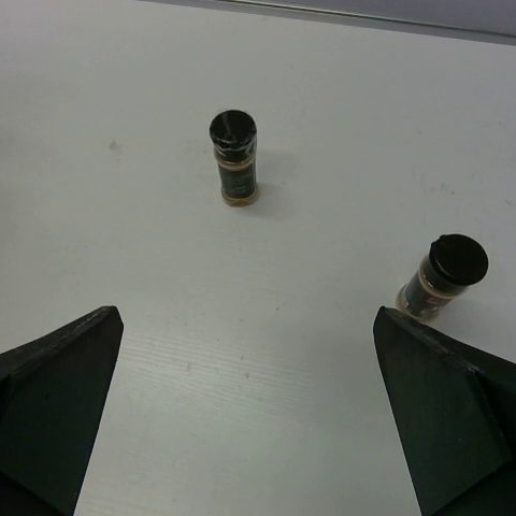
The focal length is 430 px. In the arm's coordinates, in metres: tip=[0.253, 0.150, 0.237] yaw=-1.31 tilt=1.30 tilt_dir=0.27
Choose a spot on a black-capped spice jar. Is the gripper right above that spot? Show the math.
Black-capped spice jar: pixel (455, 263)
Going straight down, the gripper lands at: (263, 398)
Offset right in the image ≈ 0.141 m
Offset up in the image ≈ 0.078 m
Image right, in the arm's axes = (cos(yaw), sin(yaw)) = (cos(-1.31), sin(-1.31)) = (0.258, -0.966)
Image up, in the arm's axes = (-sin(yaw), cos(yaw)) = (0.966, 0.258)
Move = offset right * image right + offset up * image up = 0.141 * (0.258, -0.966) + 0.078 * (0.966, 0.258) = (0.112, -0.116) m
New position = tip + move = (0.253, 0.150) + (0.112, -0.116) = (0.365, 0.034) m
Distance to move = sqrt(0.112^2 + (-0.116)^2) = 0.161 m
Lined up (within 0.02 m)? 0.161 >= 0.02, so no
